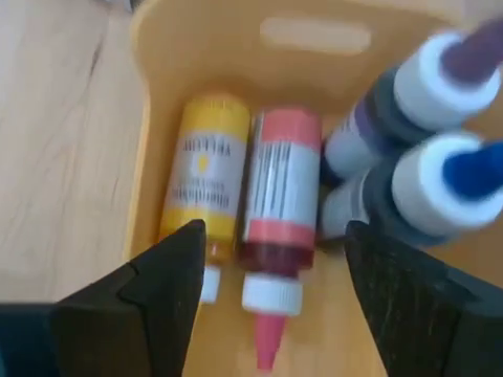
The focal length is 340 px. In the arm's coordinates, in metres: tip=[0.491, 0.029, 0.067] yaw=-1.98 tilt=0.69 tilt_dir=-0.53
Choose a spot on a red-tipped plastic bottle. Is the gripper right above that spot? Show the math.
Red-tipped plastic bottle: pixel (281, 211)
Going straight down, the gripper lands at: (258, 258)
Offset right in the image ≈ 0.010 m
Offset up in the image ≈ 0.020 m
Image right, in the arm's axes = (cos(yaw), sin(yaw)) = (cos(-1.98), sin(-1.98)) = (-0.398, -0.917)
Image up, in the arm's axes = (-sin(yaw), cos(yaw)) = (0.917, -0.398)
Move = offset right × image right + offset up × image up = 0.010 × (-0.398, -0.917) + 0.020 × (0.917, -0.398) = (0.014, -0.017) m
Target = tip + move = (0.491, 0.029) + (0.014, -0.017) = (0.505, 0.012) m
Length of the move = √(0.014² + (-0.017)²) = 0.022 m
Lined up (within 0.02 m)? 0.022 ≥ 0.02, so no
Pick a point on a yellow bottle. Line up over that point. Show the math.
Yellow bottle: pixel (209, 160)
Going straight down, the gripper lands at: (258, 258)
Offset right in the image ≈ -0.023 m
Offset up in the image ≈ 0.042 m
Image right, in the arm's axes = (cos(yaw), sin(yaw)) = (cos(-1.98), sin(-1.98)) = (-0.398, -0.917)
Image up, in the arm's axes = (-sin(yaw), cos(yaw)) = (0.917, -0.398)
Move = offset right × image right + offset up × image up = -0.023 × (-0.398, -0.917) + 0.042 × (0.917, -0.398) = (0.048, 0.004) m
Target = tip + move = (0.491, 0.029) + (0.048, 0.004) = (0.539, 0.033) m
Length of the move = √(0.048² + 0.004²) = 0.048 m
Lined up already (within 0.02 m)? 0.048 ≥ 0.02, so no
